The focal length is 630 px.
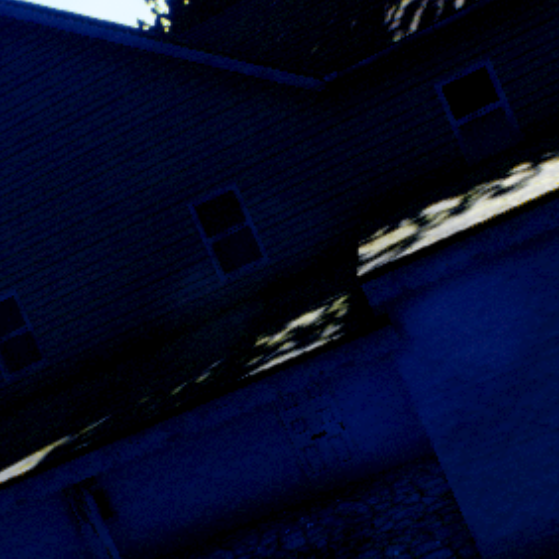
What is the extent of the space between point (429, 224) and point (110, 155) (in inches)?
292

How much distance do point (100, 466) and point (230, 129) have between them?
6934 millimetres

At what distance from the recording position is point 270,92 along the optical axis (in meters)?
11.9

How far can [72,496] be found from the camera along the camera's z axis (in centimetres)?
800

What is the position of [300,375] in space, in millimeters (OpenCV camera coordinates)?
(236, 1047, 6741)

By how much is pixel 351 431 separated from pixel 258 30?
9.26m

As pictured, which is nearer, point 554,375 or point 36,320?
point 554,375

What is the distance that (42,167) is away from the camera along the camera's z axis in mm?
12903

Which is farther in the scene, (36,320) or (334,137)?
(36,320)

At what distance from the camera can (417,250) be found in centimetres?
635

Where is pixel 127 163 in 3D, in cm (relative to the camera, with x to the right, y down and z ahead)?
(-286, -217, 1252)

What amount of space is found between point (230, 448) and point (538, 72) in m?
8.84

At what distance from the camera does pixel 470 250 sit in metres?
6.32

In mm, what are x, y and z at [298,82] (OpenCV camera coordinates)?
(362, -3422, 11337)

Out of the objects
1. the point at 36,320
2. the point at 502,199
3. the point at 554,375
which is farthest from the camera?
the point at 36,320

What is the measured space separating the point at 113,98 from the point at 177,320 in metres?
4.39

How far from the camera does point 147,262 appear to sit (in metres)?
12.5

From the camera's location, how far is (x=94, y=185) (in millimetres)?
12683

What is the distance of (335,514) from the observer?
10.4 meters

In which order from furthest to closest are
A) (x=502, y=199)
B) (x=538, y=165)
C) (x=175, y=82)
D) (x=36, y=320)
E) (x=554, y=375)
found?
(x=36, y=320), (x=175, y=82), (x=538, y=165), (x=502, y=199), (x=554, y=375)

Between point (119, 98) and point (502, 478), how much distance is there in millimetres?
9809

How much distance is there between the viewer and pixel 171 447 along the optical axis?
12.5 metres

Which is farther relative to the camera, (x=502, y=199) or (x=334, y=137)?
(x=334, y=137)
